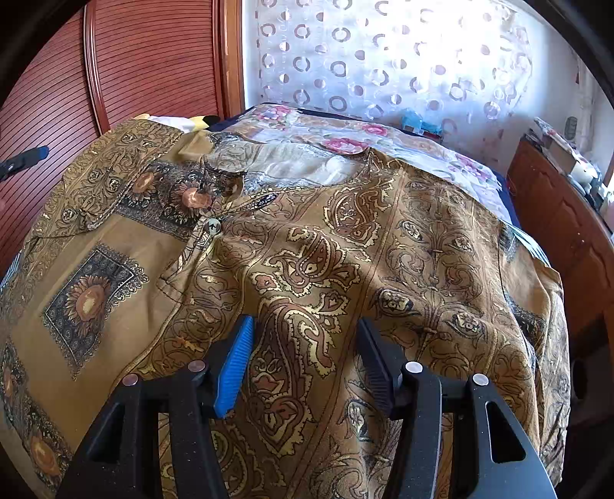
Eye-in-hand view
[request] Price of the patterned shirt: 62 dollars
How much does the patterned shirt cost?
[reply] 62 dollars
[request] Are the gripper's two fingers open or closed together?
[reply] The two fingers are open, with a wide gap between them.
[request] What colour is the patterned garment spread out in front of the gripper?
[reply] Brown and gold
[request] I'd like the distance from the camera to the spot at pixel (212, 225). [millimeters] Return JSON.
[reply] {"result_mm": 155}
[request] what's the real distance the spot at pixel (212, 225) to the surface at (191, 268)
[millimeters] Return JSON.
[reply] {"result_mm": 38}
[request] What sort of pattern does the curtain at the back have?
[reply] It has rows of circles and rings scattered over a pale background.
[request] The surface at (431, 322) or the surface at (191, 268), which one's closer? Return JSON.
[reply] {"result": "surface at (431, 322)"}
